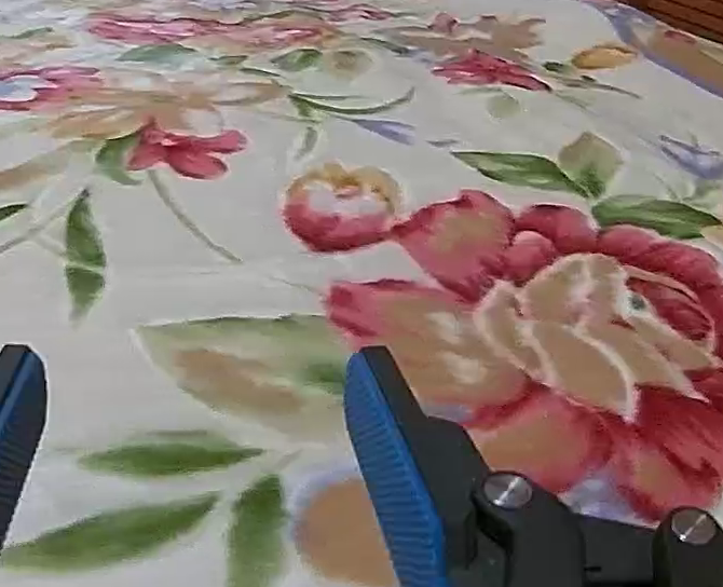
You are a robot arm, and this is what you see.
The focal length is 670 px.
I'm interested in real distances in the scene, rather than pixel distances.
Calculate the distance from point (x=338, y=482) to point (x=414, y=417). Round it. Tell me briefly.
They're about 6 inches apart.
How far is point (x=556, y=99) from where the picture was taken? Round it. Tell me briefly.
That's 25 inches.
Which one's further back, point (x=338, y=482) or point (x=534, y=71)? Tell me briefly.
Point (x=534, y=71), it's more distant.
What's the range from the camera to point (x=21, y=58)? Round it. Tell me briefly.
It's 26 inches away.
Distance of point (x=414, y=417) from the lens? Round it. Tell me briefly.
4 inches, roughly.
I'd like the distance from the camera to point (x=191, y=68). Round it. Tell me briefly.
Somewhere near 26 inches.
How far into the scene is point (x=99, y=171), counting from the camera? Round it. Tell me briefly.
It's about 17 inches away.
